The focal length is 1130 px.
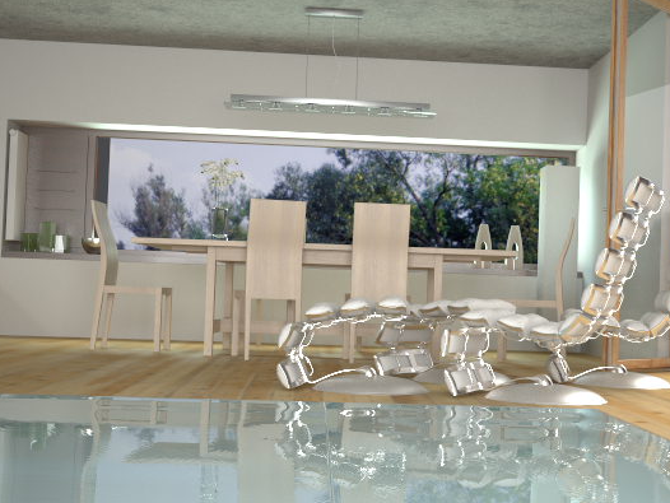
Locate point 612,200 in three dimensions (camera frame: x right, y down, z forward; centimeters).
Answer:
(168, -31, 674)

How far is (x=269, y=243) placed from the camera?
7.23m

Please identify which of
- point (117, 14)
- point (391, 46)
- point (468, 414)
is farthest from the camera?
point (391, 46)

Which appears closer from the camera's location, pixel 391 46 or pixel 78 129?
pixel 391 46

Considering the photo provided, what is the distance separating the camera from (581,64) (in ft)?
31.0

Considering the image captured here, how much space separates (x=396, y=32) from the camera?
865 cm

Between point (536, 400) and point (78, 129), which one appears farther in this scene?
point (78, 129)

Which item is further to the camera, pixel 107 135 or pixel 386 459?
pixel 107 135

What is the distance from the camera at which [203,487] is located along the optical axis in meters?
2.54

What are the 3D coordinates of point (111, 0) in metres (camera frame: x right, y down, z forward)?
(-1.57, -1.77, 8.11)

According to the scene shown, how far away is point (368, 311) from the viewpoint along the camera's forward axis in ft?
16.3

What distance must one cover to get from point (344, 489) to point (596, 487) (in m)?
0.61

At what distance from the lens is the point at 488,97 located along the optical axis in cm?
963

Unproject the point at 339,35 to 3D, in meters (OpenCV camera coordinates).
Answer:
(0.04, -1.69, 8.82)

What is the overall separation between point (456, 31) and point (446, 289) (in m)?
2.26

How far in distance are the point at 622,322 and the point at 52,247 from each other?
5287 mm

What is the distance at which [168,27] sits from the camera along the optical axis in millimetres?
8859

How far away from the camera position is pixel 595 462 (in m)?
3.05

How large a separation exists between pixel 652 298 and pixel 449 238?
3.14m

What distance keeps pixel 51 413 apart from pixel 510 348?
6.16 meters

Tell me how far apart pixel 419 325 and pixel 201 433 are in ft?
9.12

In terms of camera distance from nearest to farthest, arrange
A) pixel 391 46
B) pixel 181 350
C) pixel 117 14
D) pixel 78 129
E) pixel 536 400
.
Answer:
pixel 536 400
pixel 181 350
pixel 117 14
pixel 391 46
pixel 78 129

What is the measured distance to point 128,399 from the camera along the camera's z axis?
4466 mm
